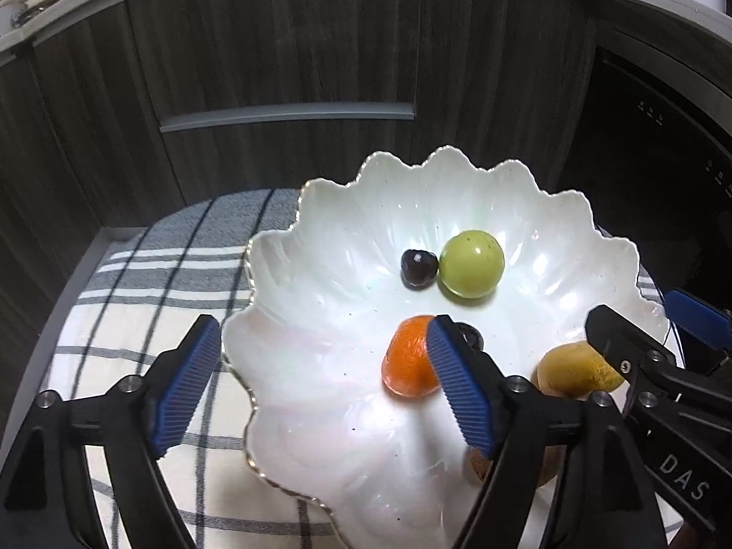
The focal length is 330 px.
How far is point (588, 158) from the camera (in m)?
0.527
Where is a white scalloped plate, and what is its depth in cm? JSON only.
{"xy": [305, 349], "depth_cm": 18.9}
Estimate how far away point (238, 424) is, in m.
0.174
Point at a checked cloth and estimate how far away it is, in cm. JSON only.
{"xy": [158, 276], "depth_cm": 26.4}
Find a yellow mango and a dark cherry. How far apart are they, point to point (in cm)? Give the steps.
Yellow mango: pixel (574, 368), depth ≈ 13.1 cm
Dark cherry: pixel (414, 267), depth ≈ 22.3 cm
Difference across the image ≈ 9.4 cm
Depth difference = 22.3 − 13.1 = 9.2 cm
Total distance = √(difference across the image² + depth difference²) = √(9.4² + 9.2²) = 13.2 cm
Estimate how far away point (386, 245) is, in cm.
24.9
